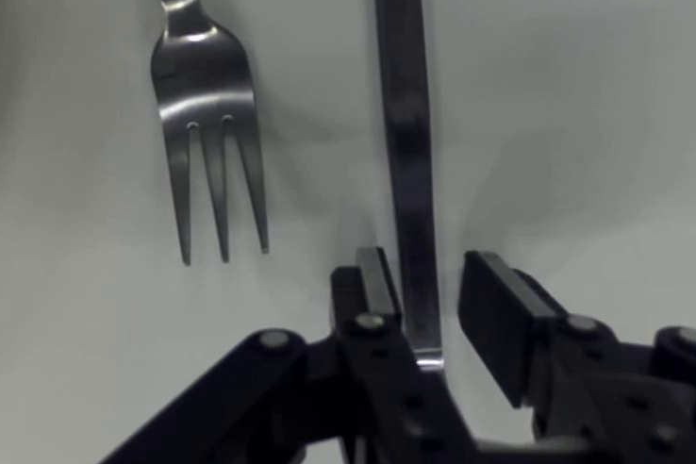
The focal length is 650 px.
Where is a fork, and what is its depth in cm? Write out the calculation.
Position in the image: (201, 61)
Opposite edges: (151, 74), (247, 57)
Size in the image = √((247 − 151)² + (74 − 57)²) = 97 px
Physical size ≈ 2.5 cm
Depth = focal length × physical size ÷ size in the image = 650 × 2.5 ÷ 97 = 16.8 cm
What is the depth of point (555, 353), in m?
0.116
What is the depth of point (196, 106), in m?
0.164
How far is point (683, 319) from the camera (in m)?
0.172
